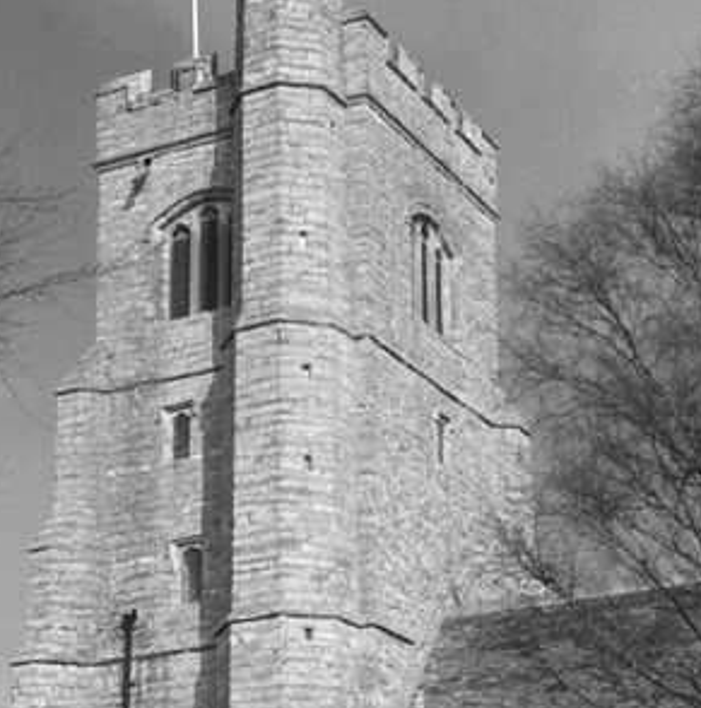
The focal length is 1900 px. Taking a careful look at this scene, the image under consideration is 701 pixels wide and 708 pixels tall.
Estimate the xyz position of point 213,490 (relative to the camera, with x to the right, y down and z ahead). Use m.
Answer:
(-2.40, 2.37, 33.08)

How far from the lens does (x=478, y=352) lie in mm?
38156

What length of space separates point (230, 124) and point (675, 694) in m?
22.8

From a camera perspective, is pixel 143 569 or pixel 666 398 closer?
pixel 666 398

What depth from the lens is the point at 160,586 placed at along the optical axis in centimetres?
3277

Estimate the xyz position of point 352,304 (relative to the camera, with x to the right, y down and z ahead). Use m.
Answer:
(0.04, -0.87, 33.68)

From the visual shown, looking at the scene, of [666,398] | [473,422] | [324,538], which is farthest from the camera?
[473,422]

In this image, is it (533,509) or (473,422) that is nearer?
(533,509)

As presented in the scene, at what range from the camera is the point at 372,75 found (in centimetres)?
3568

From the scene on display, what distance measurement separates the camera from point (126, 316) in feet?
117

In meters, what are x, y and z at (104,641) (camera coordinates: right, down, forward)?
(-4.29, 5.02, 32.89)

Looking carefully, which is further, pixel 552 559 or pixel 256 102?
pixel 256 102

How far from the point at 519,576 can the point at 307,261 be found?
16864mm

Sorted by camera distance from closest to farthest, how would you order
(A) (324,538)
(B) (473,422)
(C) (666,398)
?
(C) (666,398) < (A) (324,538) < (B) (473,422)

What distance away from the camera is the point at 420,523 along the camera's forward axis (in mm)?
34052

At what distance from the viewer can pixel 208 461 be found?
33396 mm

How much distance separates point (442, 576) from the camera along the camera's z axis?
3432 cm

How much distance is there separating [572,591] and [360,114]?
20597 millimetres

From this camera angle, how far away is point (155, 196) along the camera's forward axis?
36.7m

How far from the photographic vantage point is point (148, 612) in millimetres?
32648

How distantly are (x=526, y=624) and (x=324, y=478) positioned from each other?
1393 cm

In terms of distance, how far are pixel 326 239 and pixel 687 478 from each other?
18.8 m

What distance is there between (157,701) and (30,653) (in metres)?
2.49
